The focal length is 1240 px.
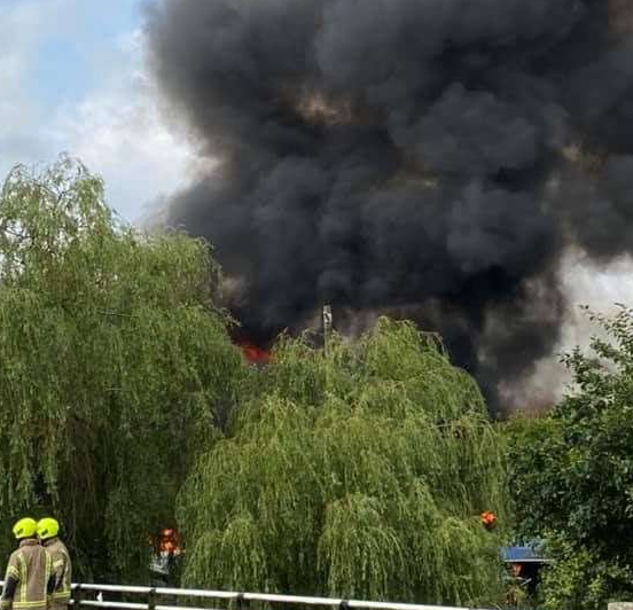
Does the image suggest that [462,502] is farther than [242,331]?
No

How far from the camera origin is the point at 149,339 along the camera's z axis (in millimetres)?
17782

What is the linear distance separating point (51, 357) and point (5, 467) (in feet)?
5.18

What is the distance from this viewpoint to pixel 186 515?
15974mm

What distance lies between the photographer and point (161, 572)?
702 inches

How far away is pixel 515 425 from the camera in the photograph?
148ft

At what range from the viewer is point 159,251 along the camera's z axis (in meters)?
19.3

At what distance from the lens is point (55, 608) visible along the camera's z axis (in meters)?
13.0

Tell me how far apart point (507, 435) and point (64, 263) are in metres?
6.79

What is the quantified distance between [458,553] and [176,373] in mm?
5284

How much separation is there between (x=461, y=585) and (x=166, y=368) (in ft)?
18.5

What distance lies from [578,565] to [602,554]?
0.91ft

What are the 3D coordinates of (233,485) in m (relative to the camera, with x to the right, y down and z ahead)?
(-1.05, 2.27, 15.52)

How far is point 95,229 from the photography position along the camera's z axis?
18055 millimetres

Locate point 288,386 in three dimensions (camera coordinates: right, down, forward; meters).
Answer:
(-0.41, 1.20, 18.16)

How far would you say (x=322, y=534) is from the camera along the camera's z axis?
48.4 feet

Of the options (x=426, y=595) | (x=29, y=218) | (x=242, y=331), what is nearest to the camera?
(x=426, y=595)

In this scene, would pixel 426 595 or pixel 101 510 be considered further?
pixel 101 510

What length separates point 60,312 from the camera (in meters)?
17.0

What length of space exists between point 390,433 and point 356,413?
0.66m

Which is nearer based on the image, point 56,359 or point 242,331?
point 56,359

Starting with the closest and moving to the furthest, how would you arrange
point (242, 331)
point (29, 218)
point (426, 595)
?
point (426, 595), point (29, 218), point (242, 331)

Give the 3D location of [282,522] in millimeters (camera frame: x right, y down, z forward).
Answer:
(-412, 2649, 15046)
